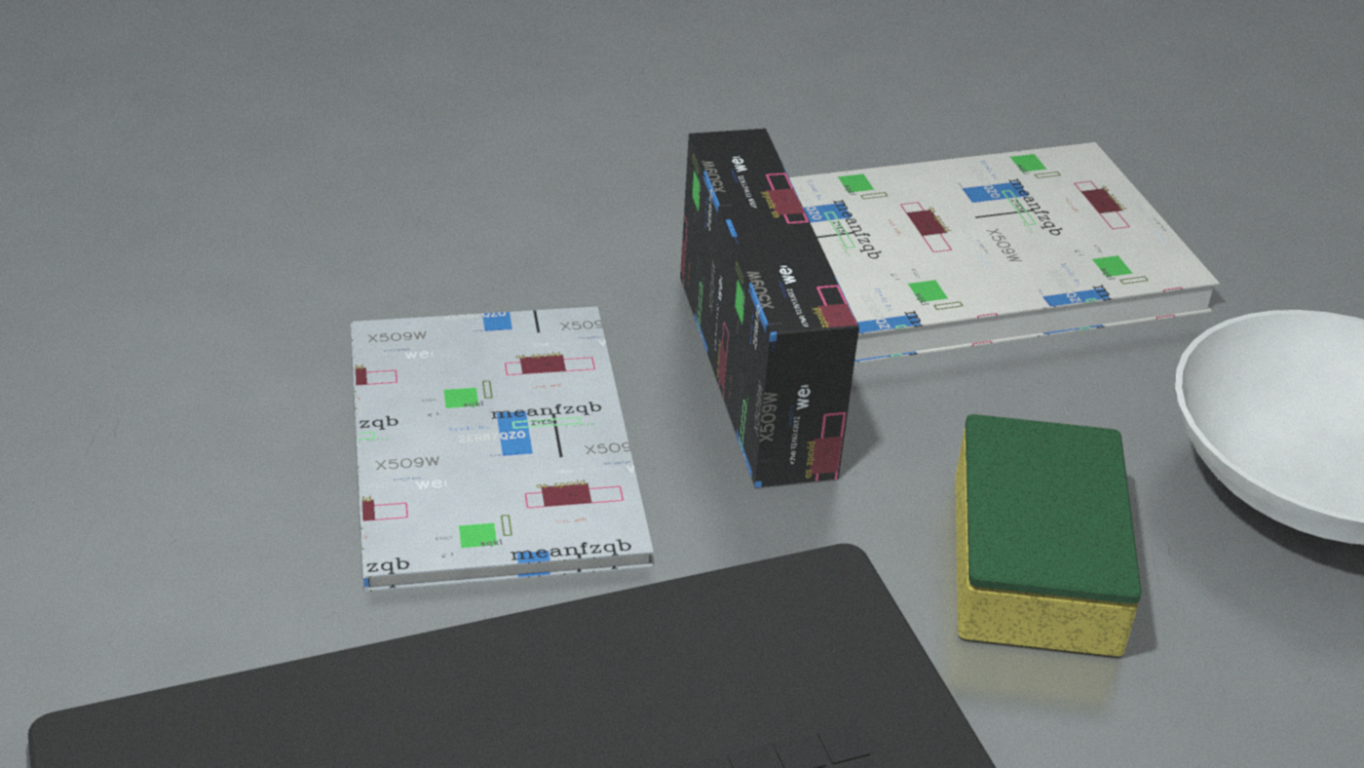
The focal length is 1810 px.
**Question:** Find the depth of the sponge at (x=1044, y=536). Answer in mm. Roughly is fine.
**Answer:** 776 millimeters

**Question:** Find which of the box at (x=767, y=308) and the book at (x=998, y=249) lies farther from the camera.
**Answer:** the book

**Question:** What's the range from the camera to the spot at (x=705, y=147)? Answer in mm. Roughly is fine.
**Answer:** 911 millimeters

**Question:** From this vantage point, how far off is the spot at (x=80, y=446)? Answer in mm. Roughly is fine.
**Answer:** 848 millimeters

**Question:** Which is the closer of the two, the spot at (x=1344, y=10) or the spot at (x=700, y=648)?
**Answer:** the spot at (x=700, y=648)

